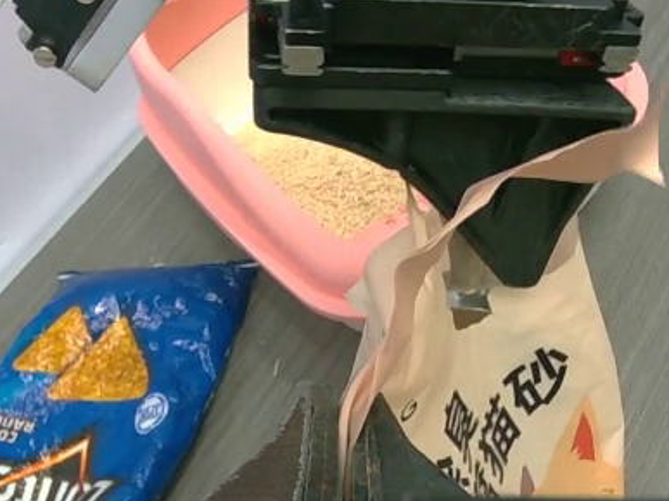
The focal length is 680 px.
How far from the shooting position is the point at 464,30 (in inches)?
6.36

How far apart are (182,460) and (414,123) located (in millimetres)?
356

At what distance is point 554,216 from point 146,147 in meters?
0.541

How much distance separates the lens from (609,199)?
1.629ft

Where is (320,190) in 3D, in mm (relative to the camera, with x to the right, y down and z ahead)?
(-11, -48, 575)

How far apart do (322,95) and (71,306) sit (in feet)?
1.289

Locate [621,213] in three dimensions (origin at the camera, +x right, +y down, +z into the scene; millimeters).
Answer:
(207, -26, 486)

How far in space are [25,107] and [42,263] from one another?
0.140m

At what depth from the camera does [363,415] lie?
118mm

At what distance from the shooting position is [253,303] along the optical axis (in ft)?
1.743

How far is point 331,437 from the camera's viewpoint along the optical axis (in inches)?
4.65

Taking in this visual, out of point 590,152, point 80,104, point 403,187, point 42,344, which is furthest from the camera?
point 80,104

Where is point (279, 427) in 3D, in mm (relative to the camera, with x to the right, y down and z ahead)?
(-38, 123, 461)

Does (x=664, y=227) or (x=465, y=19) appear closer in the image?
(x=465, y=19)

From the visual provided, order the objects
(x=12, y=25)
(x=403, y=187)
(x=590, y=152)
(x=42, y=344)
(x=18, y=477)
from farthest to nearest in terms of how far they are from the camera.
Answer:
(x=12, y=25)
(x=403, y=187)
(x=42, y=344)
(x=18, y=477)
(x=590, y=152)

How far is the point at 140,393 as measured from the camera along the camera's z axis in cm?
47.1

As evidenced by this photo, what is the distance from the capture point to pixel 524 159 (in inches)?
7.68

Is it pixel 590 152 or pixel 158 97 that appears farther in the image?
pixel 158 97

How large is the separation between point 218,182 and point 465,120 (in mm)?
300

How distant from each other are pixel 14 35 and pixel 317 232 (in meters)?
0.364

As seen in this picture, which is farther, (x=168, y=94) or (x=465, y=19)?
(x=168, y=94)

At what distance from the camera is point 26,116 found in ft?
2.079

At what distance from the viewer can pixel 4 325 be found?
59.5 cm
